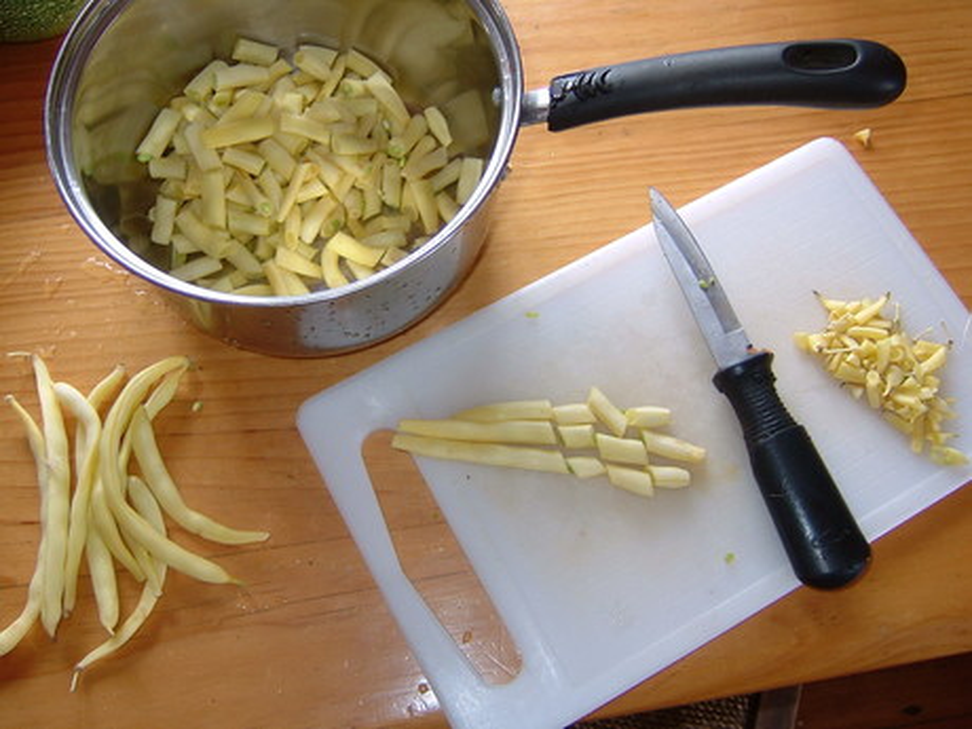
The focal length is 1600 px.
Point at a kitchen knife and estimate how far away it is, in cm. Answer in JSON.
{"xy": [765, 423], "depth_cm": 71.3}
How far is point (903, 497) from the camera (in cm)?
73.4
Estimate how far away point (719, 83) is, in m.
0.663
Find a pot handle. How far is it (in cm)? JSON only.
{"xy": [727, 83], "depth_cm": 66.2}
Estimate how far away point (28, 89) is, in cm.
79.1
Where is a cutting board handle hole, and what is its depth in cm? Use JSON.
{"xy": [438, 563], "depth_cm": 72.4}
